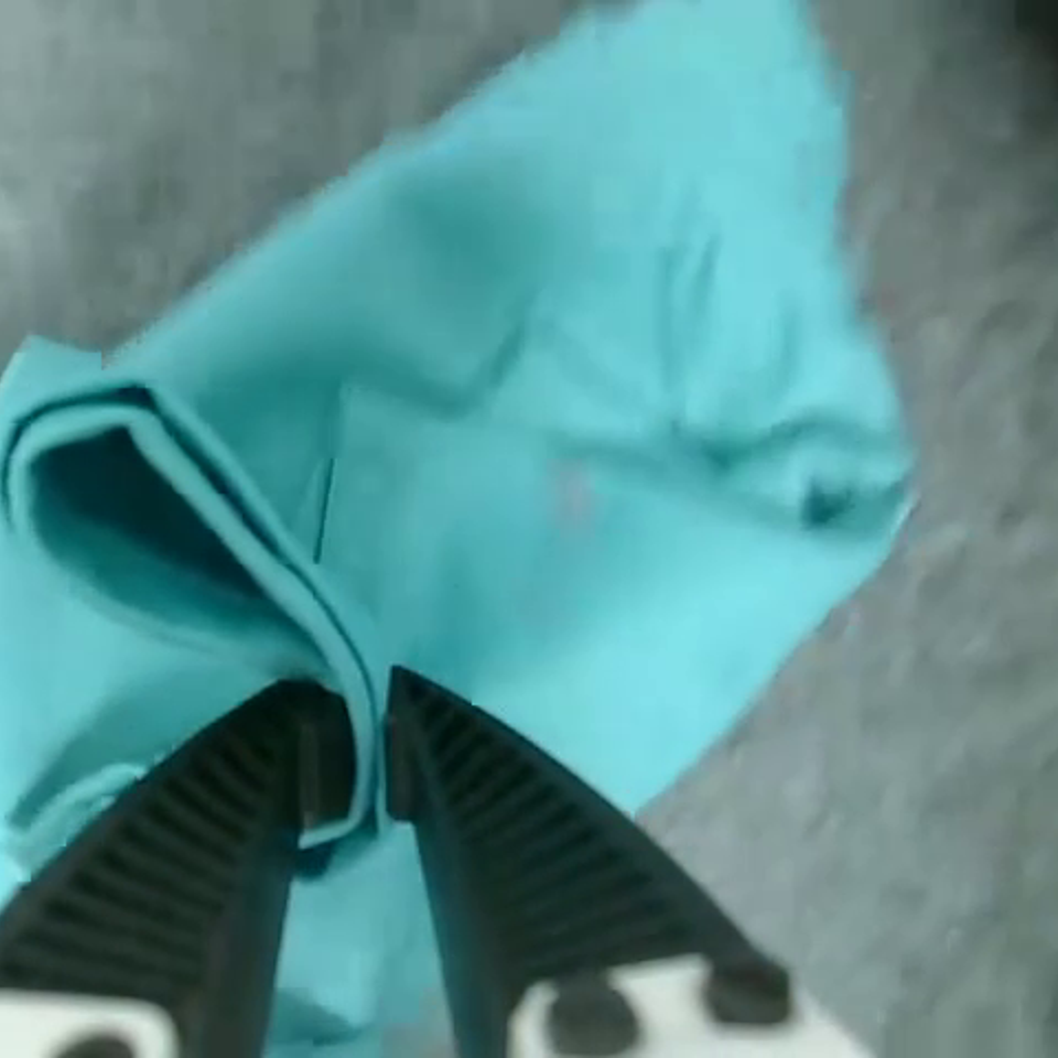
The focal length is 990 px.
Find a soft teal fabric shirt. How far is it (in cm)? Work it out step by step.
Position in the image: (596, 419)
Endpoints: (207, 285), (673, 781)
Apparent span = √((673 - 207)² + (781 - 285)²) = 681 px
Actual span ≈ 12.0 cm
Distance = focal length · actual span / apparent span = 990 · 12.0 / 681 = 17.4 cm
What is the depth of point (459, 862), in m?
0.094
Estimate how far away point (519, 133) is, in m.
0.165
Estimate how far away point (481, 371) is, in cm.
17.3
